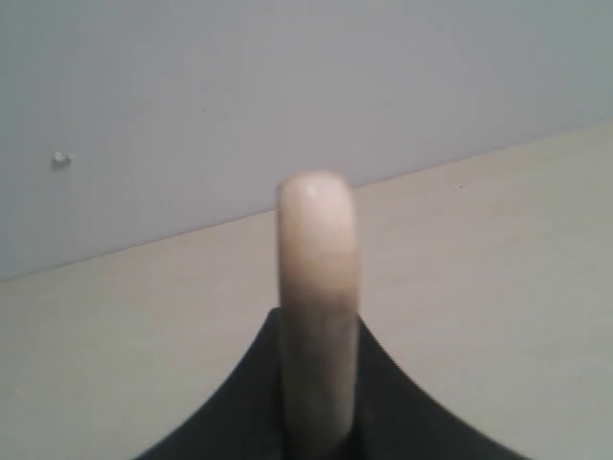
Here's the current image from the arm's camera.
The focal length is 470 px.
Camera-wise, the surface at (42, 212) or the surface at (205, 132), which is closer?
the surface at (205, 132)

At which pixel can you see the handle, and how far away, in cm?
(316, 259), 6.6 cm

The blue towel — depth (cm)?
No blue towel in view, so I can't say.

